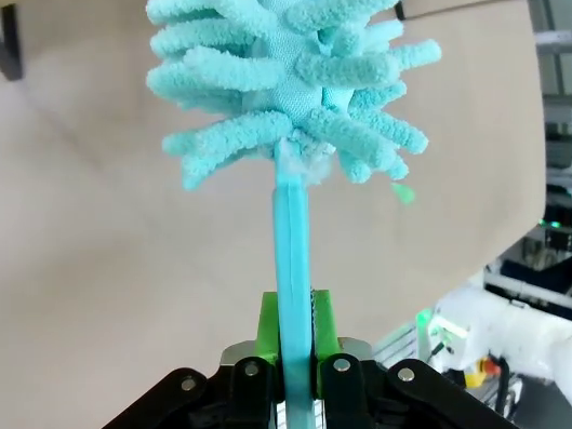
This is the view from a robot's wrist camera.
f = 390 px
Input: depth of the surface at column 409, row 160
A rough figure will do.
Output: about 45 centimeters
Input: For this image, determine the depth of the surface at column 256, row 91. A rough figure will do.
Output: about 11 centimeters
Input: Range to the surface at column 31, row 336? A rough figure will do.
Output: about 26 centimeters
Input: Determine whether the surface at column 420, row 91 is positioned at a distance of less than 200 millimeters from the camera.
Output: no
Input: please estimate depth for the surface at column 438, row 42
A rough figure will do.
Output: about 45 centimeters
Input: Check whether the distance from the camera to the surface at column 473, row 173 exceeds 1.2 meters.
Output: no
